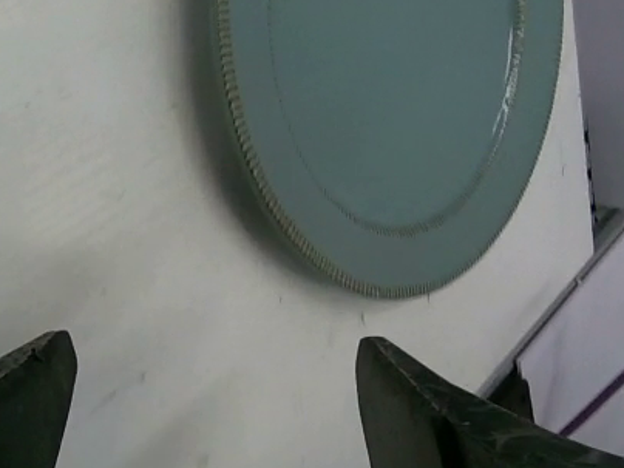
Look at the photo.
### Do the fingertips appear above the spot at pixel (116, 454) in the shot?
Yes.

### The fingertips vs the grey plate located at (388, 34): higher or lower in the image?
Lower.

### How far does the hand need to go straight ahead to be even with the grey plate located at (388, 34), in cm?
15.9 cm.

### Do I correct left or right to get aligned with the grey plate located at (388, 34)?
Right.

